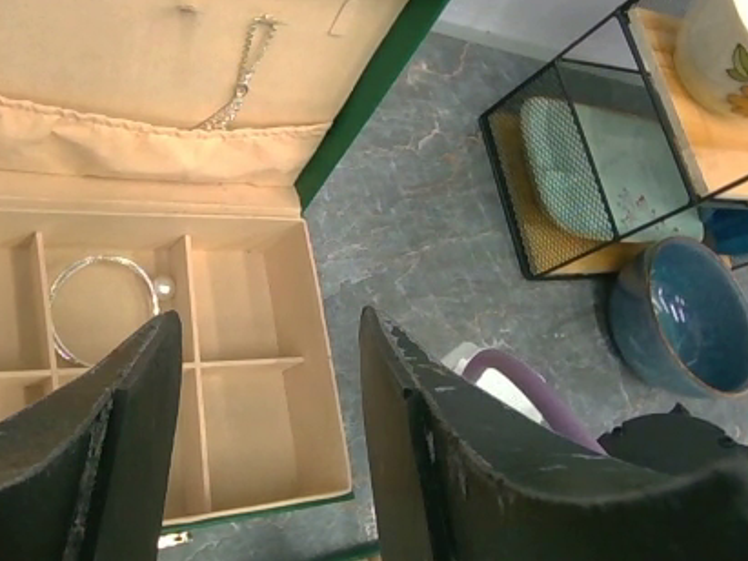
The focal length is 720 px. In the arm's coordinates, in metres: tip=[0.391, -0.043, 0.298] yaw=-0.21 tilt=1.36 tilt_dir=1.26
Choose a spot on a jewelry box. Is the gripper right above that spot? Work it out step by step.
Jewelry box: at (146, 64)
Spot straight below the gripper: (44, 487)
Gap right in the picture ≈ 0.000 m
Gap up in the picture ≈ 0.177 m
Picture right, in the arm's axes = (cos(yaw), sin(yaw)) = (cos(-0.21), sin(-0.21)) = (0.978, -0.208)
Picture up, in the arm's axes = (-sin(yaw), cos(yaw)) = (0.208, 0.978)
Move = gap right × picture right + gap up × picture up = 0.000 × (0.978, -0.208) + 0.177 × (0.208, 0.978) = (0.037, 0.173) m
Target = tip + move = (0.391, -0.043) + (0.037, 0.173) = (0.428, 0.130) m
Length of the move = √(0.037² + 0.173²) = 0.177 m
Lined up (within 0.02 m)? 0.177 ≥ 0.02, so no
